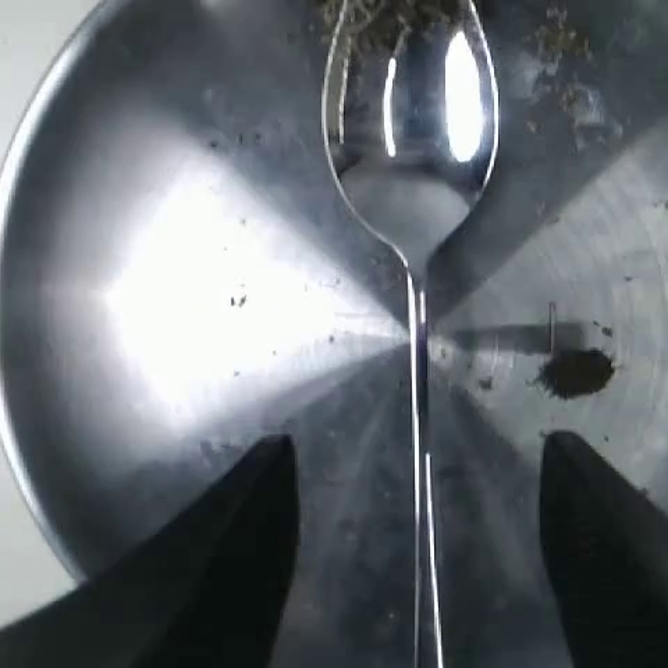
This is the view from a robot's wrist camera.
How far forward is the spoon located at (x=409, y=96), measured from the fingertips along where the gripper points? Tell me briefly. 4.9 cm more.
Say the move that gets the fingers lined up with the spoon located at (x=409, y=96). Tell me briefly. 0.2 cm to the left and 6.2 cm up.
